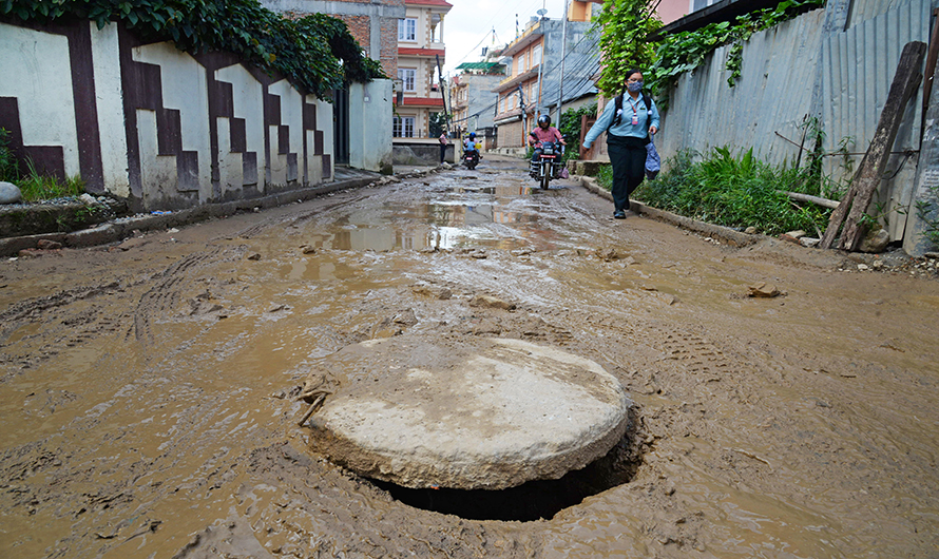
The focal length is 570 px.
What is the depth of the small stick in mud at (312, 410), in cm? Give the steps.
Opposite edges: (327, 391), (298, 425)
True size ≈ 16.5 cm
Size in the image = sqrt((327 - 298)^2 + (425 - 391)^2) = 45 px
Depth = focal length * true size / size in the image = 570 * 16.5 / 45 = 209.0 cm
